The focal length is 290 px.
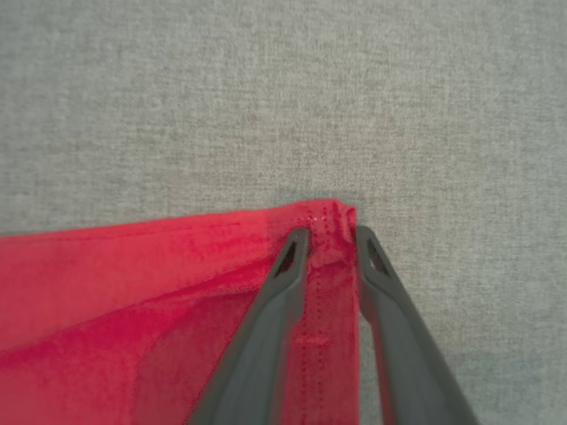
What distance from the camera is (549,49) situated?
10.2 cm

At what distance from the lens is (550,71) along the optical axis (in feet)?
0.33

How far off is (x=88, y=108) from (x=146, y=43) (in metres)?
0.03

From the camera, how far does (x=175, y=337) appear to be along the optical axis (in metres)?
0.10

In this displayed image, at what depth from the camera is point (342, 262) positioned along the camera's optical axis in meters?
0.10

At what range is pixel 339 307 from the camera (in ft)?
0.32

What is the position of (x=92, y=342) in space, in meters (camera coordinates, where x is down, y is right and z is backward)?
(0.040, -0.059, -0.096)

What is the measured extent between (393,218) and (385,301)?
0.04 m

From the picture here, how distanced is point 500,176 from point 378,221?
0.05 meters

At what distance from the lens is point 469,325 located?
99 millimetres

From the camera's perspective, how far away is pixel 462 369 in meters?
0.10

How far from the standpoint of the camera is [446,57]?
10.2 cm

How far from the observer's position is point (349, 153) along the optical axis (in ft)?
0.33

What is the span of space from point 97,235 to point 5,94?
0.06 meters

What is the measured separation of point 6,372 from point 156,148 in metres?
0.08

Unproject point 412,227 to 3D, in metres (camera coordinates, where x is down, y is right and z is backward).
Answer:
(0.005, 0.046, -0.100)

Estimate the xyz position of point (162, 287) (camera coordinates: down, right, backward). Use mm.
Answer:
(24, -38, -97)

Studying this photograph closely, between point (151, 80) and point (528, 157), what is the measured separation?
0.14 meters
